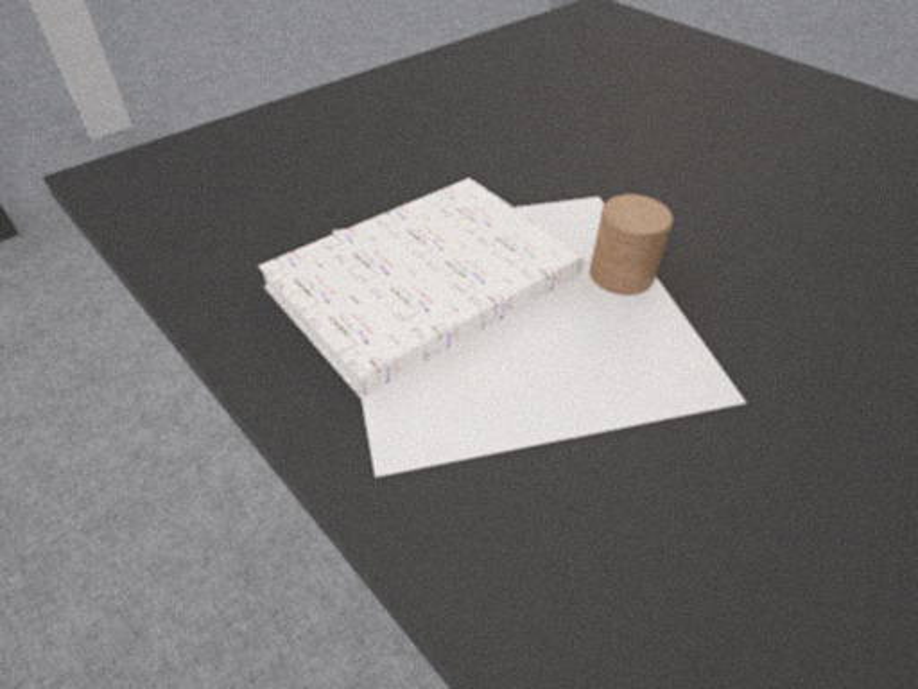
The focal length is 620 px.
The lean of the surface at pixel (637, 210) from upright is 90 deg.
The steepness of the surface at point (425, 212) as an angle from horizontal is 0 deg.
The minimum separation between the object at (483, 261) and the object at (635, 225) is 0.9 centimetres.
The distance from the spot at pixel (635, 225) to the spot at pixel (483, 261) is 12.8 centimetres.
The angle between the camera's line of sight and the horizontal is 46 deg.
